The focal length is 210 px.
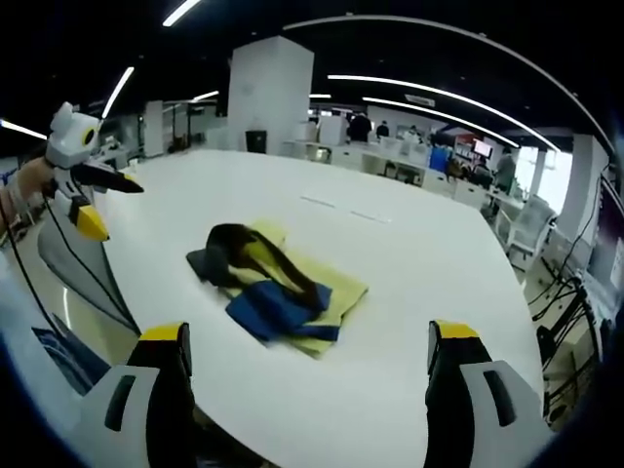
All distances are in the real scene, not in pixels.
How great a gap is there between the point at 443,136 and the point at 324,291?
6.318 metres

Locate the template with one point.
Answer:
(199, 261)

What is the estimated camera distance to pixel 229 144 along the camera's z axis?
6.680 feet

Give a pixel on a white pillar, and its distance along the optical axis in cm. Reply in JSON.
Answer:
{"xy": [270, 93], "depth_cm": 258.3}

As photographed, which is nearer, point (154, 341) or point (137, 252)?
point (154, 341)

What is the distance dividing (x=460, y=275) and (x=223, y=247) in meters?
0.472

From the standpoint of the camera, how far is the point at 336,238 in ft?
1.511

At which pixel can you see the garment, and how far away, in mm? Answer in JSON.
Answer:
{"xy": [278, 283], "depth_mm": 278}

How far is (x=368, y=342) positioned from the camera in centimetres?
23.2

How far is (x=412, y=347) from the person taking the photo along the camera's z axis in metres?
0.221

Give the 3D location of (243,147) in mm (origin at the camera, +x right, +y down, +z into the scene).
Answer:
(-726, -970, 2092)

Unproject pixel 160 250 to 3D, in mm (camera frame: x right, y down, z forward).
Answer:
(-314, 34, 358)

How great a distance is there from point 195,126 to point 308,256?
261.59 inches

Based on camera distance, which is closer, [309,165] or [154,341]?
[154,341]

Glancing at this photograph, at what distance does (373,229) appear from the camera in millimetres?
514

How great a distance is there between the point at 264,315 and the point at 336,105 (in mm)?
7070

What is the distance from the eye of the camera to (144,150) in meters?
4.237

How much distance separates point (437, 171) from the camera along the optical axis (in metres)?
2.015

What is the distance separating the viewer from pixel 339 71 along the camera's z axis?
3.950 m

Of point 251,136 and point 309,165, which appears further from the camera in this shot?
point 251,136
